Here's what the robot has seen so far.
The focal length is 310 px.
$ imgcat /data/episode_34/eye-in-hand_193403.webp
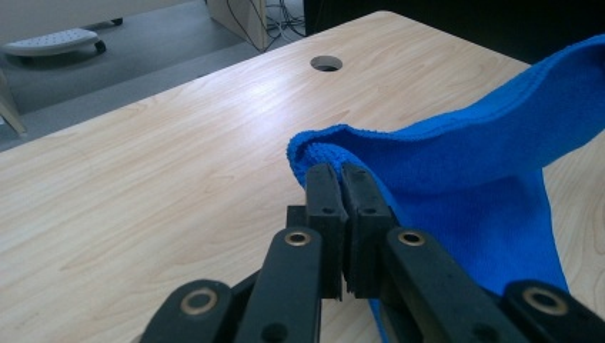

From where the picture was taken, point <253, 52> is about 1679 mm away.
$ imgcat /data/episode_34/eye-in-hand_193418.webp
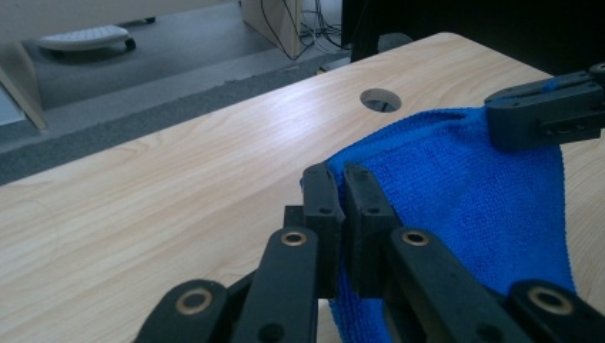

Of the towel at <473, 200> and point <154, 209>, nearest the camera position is the towel at <473, 200>.
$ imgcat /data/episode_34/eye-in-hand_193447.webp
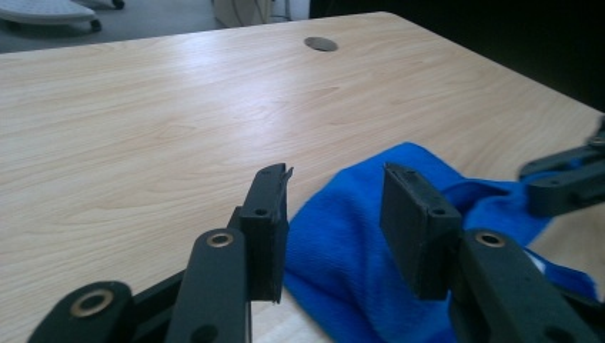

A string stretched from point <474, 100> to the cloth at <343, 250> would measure 317 mm.
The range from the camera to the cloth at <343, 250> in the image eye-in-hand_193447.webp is 175 mm.
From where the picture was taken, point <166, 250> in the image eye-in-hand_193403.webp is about 256 mm away.
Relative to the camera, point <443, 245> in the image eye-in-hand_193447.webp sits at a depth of 74 mm.
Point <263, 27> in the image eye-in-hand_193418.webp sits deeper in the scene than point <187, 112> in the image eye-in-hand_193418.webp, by 480 mm.
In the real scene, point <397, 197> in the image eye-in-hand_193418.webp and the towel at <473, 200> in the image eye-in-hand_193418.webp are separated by 46 mm, point to point.
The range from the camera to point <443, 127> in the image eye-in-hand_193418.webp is 138 mm.
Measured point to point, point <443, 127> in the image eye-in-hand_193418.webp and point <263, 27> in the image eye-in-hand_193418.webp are 1815 mm apart.
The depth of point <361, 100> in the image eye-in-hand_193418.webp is 368 mm.
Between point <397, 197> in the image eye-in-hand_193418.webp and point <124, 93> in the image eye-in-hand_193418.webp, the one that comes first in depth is point <397, 197> in the image eye-in-hand_193418.webp.
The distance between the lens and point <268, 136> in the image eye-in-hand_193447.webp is 273 mm.
